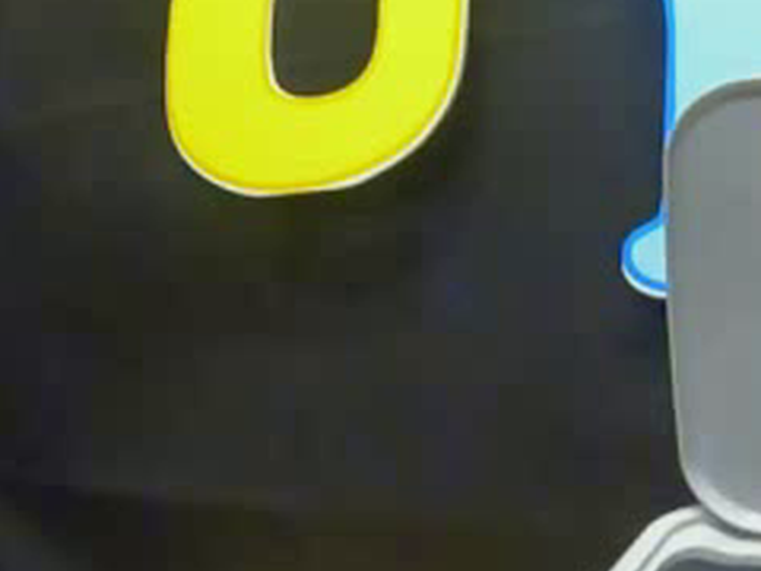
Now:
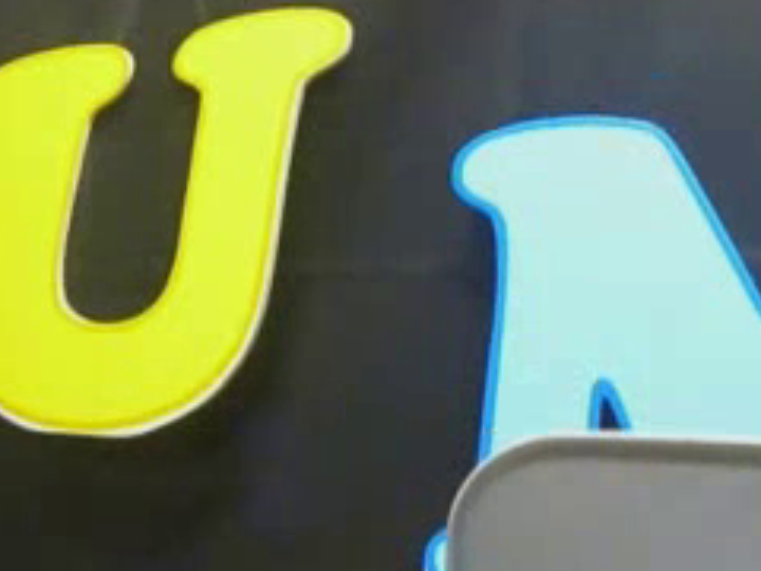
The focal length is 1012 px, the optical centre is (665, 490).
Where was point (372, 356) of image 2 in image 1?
[559, 100]
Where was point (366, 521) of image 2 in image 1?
[570, 239]
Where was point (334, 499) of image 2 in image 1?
[538, 224]
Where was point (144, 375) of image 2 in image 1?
[359, 133]
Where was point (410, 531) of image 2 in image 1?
[611, 236]
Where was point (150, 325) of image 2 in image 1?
[360, 91]
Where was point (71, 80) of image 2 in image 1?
out of view
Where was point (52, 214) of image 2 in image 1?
[254, 16]
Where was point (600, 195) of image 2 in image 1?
out of view
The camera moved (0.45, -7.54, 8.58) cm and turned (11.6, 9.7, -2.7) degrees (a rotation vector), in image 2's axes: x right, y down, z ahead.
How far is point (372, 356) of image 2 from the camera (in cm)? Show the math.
Same point in image 1: (559, 100)
Lens distortion: too large to triangulate
Depth ≈ 53.4 cm
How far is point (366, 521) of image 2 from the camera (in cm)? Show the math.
Same point in image 1: (570, 239)
Lens distortion: too large to triangulate
Depth ≈ 54.1 cm
